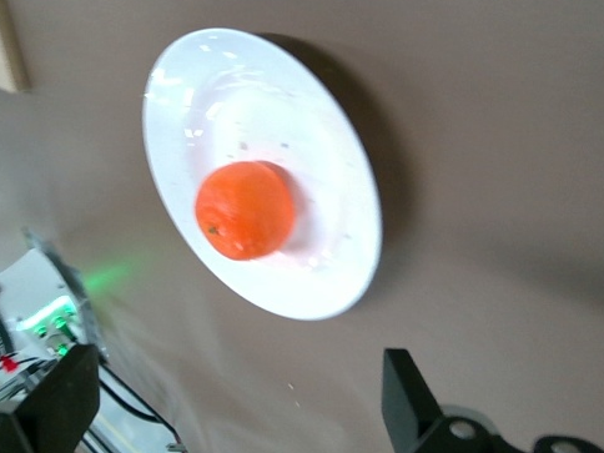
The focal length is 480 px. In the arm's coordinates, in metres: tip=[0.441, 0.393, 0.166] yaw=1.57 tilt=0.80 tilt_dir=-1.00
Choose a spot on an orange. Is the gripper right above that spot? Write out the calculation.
Orange: pixel (243, 200)
Going straight down, the gripper lands at: (447, 175)
Gap right in the picture: about -0.114 m
Gap up in the picture: about -0.037 m
Picture right, in the arm's axes = (cos(yaw), sin(yaw)) = (cos(1.57), sin(1.57)) = (0.001, 1.000)
Picture up, in the arm's axes = (-sin(yaw), cos(yaw)) = (-1.000, 0.001)
Move = gap right * picture right + gap up * picture up = -0.114 * (0.001, 1.000) + (-0.037) * (-1.000, 0.001) = (0.037, -0.114) m
New position = tip + move = (0.441, 0.393) + (0.037, -0.114) = (0.478, 0.279) m
Length of the move = sqrt(0.037^2 + (-0.114)^2) = 0.120 m
Lined up (within 0.02 m)? 0.120 >= 0.02, so no
